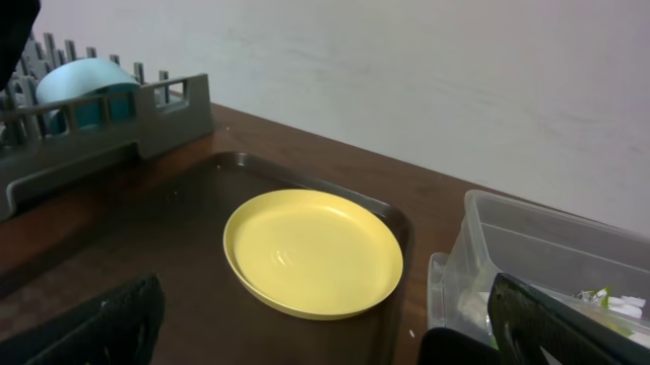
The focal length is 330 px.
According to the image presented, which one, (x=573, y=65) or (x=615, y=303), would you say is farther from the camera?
(x=573, y=65)

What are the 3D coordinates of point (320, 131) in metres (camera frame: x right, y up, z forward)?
(-0.003, 0.097, 0.641)

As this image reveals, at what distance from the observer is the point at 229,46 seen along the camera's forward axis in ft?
2.067

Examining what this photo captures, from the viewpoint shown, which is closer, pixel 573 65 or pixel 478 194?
pixel 478 194

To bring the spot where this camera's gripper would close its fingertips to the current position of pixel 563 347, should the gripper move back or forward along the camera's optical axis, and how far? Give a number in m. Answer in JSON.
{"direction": "back", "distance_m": 0.032}

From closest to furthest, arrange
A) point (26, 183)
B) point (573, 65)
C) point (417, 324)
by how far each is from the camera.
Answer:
1. point (417, 324)
2. point (26, 183)
3. point (573, 65)

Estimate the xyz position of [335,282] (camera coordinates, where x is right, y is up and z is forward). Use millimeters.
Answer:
(13, -99, 320)

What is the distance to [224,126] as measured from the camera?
602mm

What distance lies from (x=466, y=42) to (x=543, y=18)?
3.98 inches

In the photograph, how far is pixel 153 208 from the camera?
36.9 cm

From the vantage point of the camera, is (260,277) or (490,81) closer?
(260,277)

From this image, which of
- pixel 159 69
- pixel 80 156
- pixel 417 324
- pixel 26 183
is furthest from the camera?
pixel 159 69

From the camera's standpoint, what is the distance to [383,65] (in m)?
0.554

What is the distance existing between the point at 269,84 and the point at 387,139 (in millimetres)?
249

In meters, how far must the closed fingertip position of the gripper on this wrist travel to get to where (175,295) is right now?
0.231

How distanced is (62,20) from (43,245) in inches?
27.04

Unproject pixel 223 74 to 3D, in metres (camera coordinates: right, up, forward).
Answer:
(-0.196, 0.214, 0.659)

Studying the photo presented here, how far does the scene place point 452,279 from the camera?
1.018 ft

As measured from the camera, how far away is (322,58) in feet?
1.912

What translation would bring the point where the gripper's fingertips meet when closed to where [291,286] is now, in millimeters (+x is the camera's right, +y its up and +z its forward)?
(-28, -64, 213)

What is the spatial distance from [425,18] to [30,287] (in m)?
0.572

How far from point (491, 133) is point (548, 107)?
87 millimetres

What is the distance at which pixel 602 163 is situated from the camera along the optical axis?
1.670 feet

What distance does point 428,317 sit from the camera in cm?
30.8

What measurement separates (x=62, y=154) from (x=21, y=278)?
0.141m

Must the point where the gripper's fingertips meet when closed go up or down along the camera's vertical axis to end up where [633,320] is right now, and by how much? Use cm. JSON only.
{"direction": "down", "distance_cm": 5.4}

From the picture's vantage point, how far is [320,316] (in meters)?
0.276
